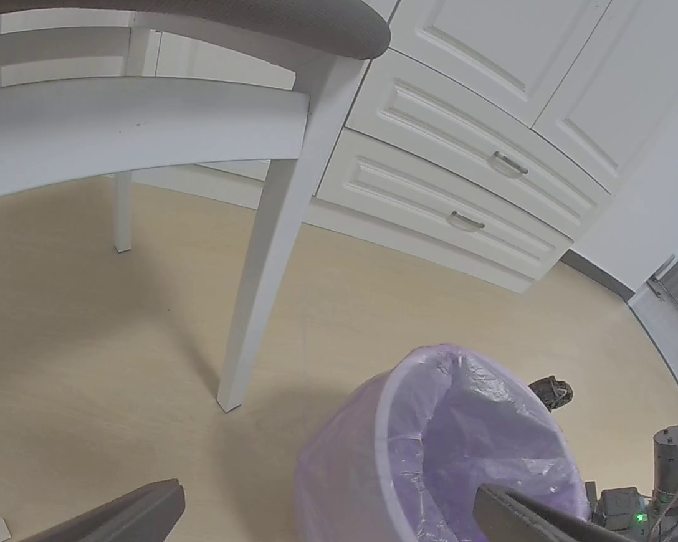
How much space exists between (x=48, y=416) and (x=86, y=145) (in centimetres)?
39.1

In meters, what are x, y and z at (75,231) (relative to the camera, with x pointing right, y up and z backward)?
(-0.515, 0.099, -0.528)

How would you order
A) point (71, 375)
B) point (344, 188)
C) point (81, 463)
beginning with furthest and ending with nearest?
point (344, 188) > point (71, 375) > point (81, 463)

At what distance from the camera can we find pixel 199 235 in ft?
2.144

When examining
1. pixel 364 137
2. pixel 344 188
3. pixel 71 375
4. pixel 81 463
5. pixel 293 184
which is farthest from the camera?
pixel 344 188

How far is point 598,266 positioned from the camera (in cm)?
173.3

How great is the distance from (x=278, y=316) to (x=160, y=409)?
26.4cm

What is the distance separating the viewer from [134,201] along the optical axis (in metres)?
0.664

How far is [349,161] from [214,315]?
454 millimetres

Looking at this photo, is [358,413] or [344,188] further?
[344,188]

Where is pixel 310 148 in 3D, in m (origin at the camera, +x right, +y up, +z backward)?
(-0.017, 0.076, -0.198)

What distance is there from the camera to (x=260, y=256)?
247 millimetres

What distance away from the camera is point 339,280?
0.715 m

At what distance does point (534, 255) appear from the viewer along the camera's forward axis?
36.93 inches

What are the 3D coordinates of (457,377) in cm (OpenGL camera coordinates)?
(11.4, -9.9, -28.8)

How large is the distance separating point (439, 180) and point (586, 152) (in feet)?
1.381

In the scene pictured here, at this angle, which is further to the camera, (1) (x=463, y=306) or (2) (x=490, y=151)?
(1) (x=463, y=306)

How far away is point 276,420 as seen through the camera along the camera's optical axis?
41.2 cm

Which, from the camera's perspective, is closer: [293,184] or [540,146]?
[293,184]

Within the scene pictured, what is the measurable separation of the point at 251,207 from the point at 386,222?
0.350m

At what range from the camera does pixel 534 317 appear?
3.261 feet

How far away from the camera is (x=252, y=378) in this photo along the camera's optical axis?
0.450 meters

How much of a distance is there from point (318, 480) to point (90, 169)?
0.821ft
